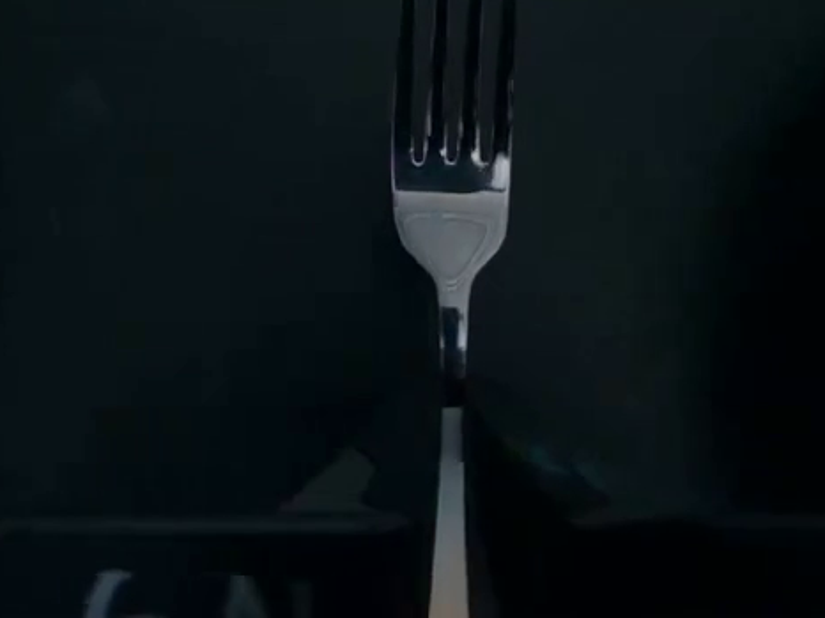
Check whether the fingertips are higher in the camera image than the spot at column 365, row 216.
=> no
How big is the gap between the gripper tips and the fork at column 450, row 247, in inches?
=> 1.2 in
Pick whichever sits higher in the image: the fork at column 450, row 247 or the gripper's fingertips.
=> the fork at column 450, row 247
